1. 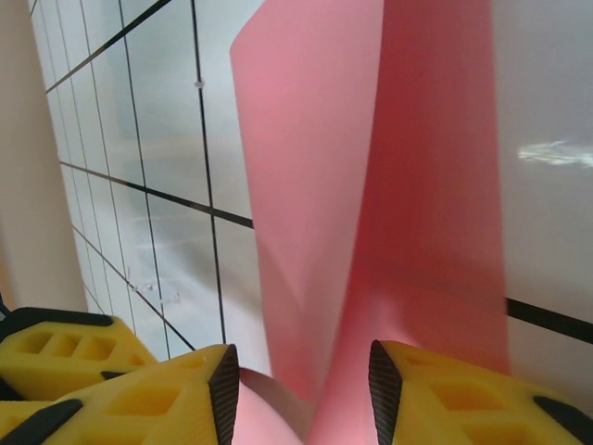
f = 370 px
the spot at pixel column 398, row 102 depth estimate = 88 mm
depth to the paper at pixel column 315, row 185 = 117 mm
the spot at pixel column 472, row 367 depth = 73 mm
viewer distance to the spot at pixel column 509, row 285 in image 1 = 76 mm
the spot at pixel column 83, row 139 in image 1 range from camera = 392 mm
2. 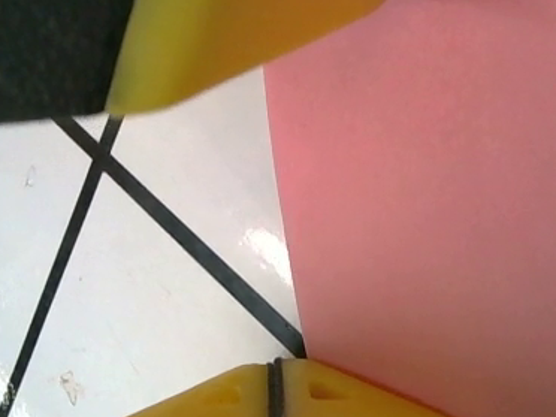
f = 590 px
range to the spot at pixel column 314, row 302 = 91 mm
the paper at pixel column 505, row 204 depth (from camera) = 74 mm
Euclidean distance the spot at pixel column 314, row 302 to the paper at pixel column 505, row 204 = 32 mm
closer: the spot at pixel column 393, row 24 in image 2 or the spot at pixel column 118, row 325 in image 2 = The spot at pixel column 393, row 24 in image 2
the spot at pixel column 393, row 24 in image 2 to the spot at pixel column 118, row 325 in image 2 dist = 79 mm
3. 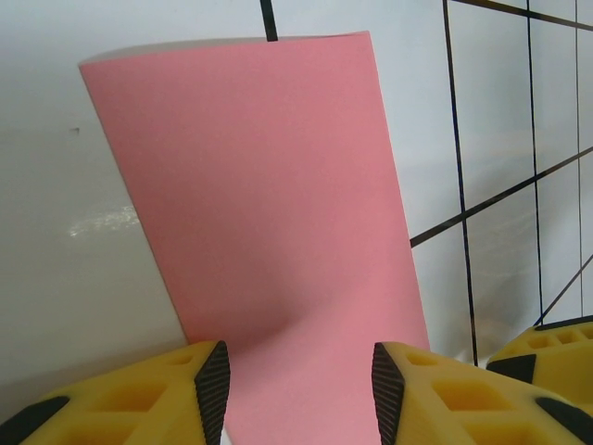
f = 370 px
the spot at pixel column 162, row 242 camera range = 86 mm
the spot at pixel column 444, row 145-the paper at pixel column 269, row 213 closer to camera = The paper at pixel column 269, row 213
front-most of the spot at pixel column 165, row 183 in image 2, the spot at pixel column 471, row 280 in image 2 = The spot at pixel column 471, row 280 in image 2
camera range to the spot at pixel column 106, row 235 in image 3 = 78 mm
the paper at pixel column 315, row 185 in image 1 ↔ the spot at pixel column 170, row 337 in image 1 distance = 214 mm
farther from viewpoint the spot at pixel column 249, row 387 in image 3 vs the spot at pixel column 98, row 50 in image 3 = The spot at pixel column 249, row 387 in image 3
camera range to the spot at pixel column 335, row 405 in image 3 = 126 mm
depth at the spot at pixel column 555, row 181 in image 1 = 66 mm
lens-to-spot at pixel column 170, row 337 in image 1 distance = 278 mm
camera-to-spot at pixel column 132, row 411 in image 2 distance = 120 mm
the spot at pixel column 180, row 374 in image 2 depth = 111 mm
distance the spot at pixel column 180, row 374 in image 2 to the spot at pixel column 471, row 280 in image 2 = 59 mm
